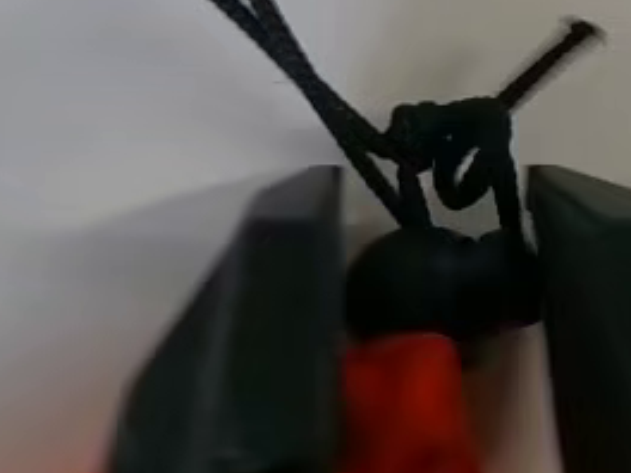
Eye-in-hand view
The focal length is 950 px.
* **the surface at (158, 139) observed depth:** 11 cm
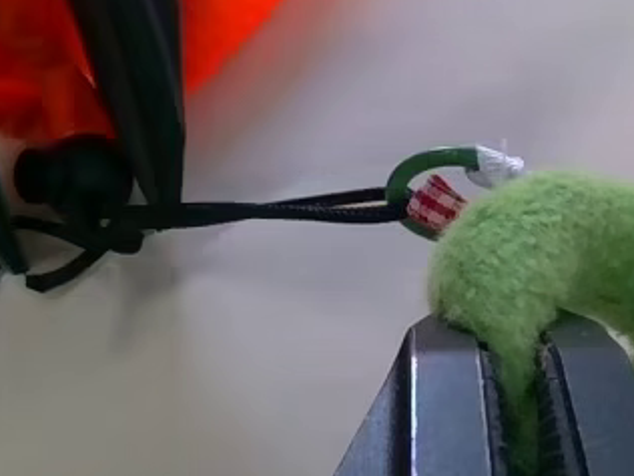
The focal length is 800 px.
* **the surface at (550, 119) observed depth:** 20 cm
